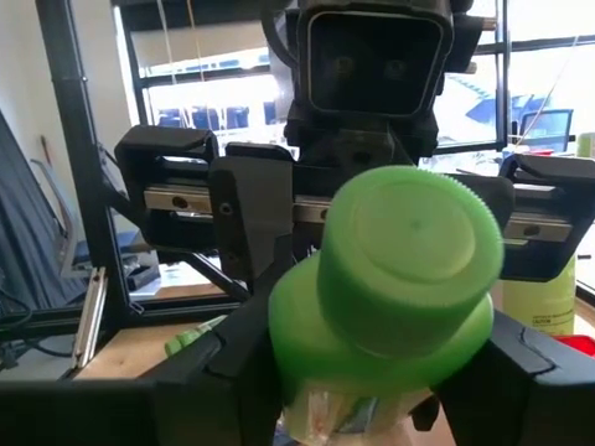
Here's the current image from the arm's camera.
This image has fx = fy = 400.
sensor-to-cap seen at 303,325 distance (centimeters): 6.8
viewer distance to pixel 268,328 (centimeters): 7.6
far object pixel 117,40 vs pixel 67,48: pixel 117,40
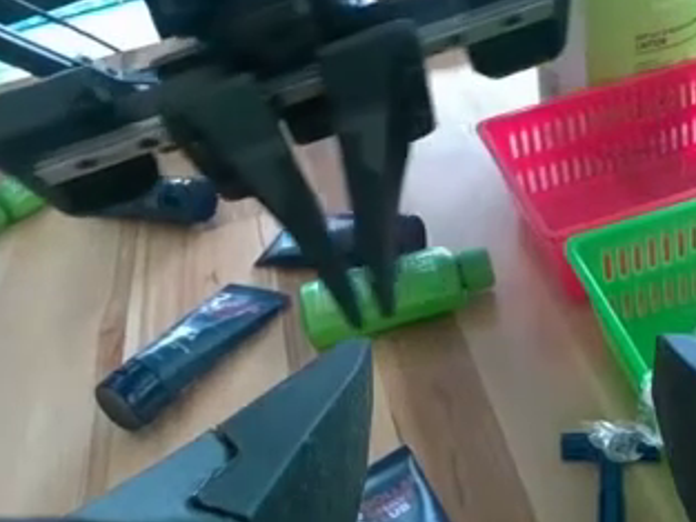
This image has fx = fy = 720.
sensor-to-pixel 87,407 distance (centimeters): 38.3
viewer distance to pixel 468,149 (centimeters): 47.3
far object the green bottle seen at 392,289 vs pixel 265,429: green bottle seen at 392,289
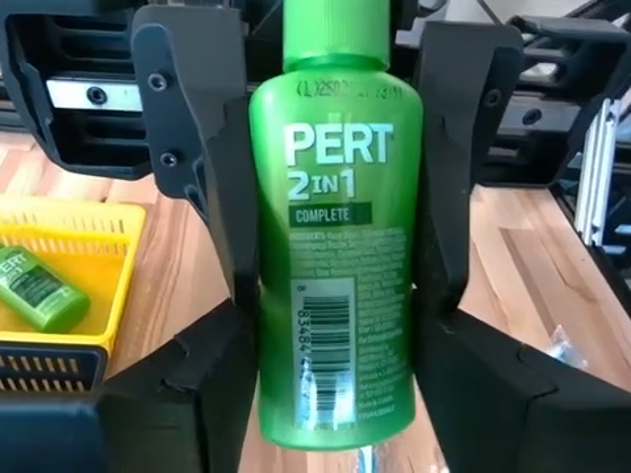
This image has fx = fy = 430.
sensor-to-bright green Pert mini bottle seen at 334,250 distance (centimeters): 8.1
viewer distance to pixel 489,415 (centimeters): 7.1
